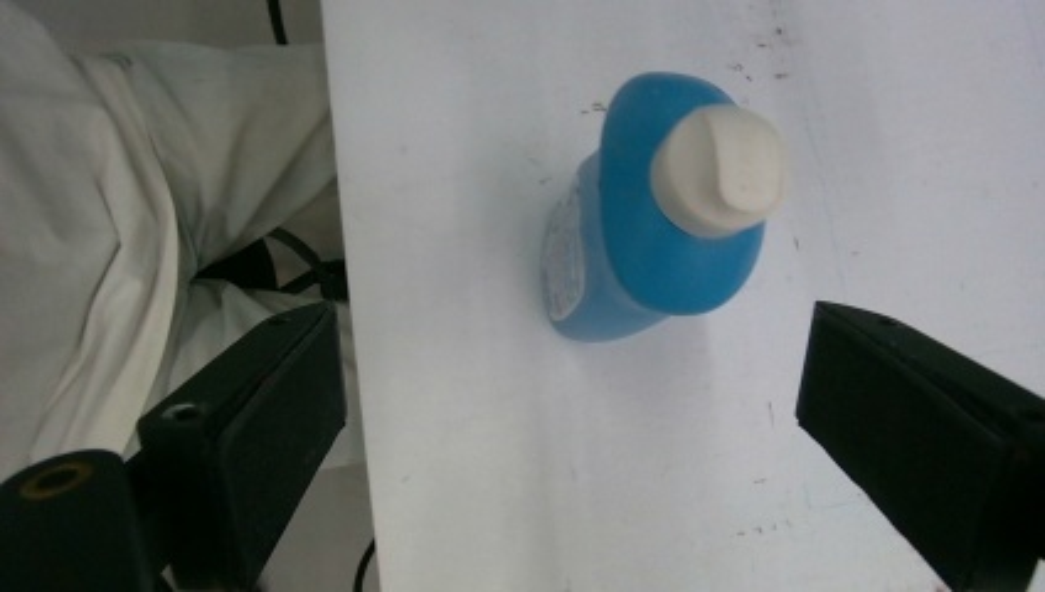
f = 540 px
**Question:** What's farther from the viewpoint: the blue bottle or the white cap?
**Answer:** blue bottle

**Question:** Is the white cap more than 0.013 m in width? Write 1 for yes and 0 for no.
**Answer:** 1

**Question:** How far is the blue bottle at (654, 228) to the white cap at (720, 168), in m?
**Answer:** 0.029

